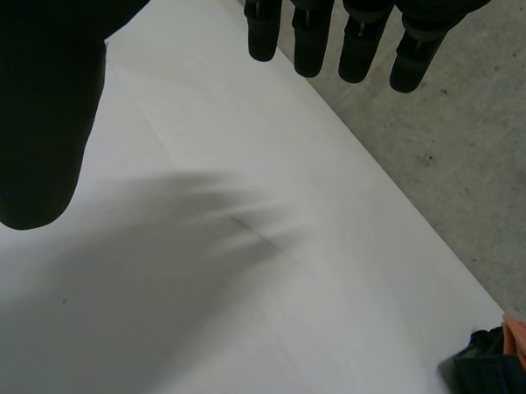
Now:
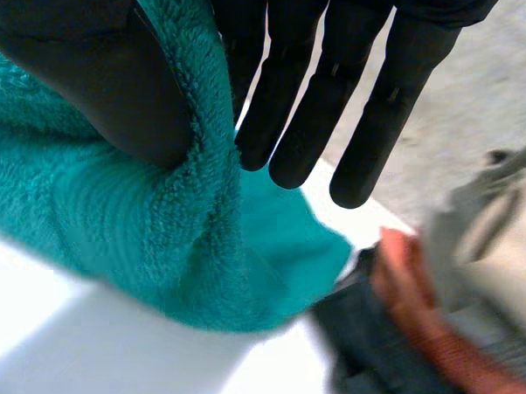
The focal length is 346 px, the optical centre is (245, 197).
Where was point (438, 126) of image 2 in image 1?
out of view
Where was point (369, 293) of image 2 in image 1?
[514, 366]
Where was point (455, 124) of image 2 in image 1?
out of view
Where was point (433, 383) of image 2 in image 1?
out of view
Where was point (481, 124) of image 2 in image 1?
out of view
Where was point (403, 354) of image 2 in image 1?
out of view
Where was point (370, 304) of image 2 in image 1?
[516, 376]
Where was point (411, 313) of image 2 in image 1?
out of view
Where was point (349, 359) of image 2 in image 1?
out of view
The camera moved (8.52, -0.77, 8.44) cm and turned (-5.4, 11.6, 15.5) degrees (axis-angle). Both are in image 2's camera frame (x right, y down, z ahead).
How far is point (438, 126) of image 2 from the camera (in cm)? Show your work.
In image 1: out of view, so can't triangulate
Estimated depth ≈ 52.3 cm
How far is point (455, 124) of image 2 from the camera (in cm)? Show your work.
In image 1: out of view, so can't triangulate
Estimated depth ≈ 51.4 cm
